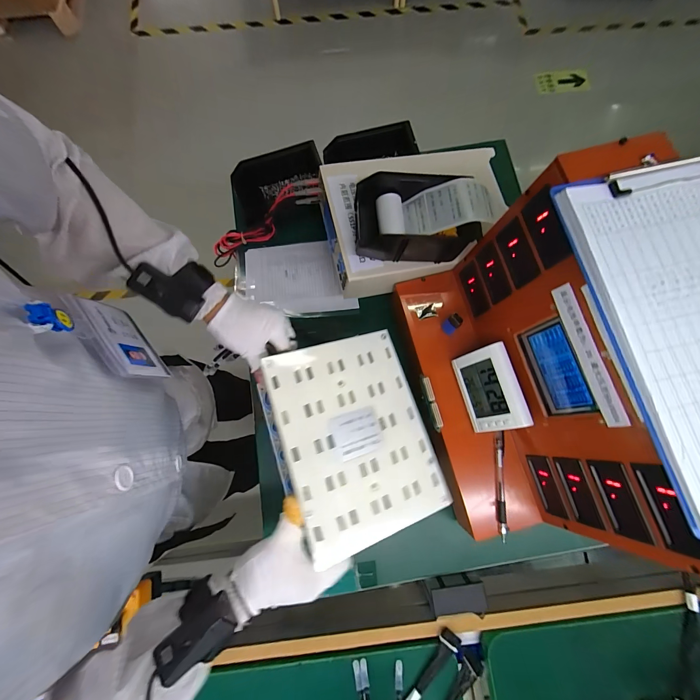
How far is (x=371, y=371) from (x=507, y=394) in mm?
181

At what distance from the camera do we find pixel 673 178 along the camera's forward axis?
0.304m

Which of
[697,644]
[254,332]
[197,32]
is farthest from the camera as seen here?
[197,32]

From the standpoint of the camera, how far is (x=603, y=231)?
29.1cm

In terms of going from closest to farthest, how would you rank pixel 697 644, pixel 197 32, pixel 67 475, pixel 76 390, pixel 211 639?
pixel 67 475 < pixel 76 390 < pixel 211 639 < pixel 697 644 < pixel 197 32

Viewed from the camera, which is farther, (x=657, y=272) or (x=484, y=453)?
(x=484, y=453)

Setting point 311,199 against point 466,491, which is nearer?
point 466,491

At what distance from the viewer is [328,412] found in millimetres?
382

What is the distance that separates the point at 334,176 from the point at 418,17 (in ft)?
6.910

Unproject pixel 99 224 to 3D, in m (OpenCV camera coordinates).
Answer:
(-0.251, -0.126, 0.317)

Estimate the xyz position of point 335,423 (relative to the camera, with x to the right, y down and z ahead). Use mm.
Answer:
(-17, 88, 380)

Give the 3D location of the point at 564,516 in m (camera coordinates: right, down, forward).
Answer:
(0.277, 0.216, 0.411)

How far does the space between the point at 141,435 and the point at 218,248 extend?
16.88 inches

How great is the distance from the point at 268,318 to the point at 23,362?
226 millimetres

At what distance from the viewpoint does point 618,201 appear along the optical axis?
0.978 feet

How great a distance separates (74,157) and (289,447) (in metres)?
0.358

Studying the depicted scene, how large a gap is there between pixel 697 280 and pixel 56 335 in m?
0.542

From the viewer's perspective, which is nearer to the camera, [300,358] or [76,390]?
[76,390]

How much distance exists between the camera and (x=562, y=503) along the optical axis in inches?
16.09

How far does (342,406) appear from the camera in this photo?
15.35 inches

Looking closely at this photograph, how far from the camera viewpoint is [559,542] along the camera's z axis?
504 millimetres

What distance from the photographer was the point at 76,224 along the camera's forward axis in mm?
315

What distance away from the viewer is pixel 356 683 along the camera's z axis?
1.424 ft
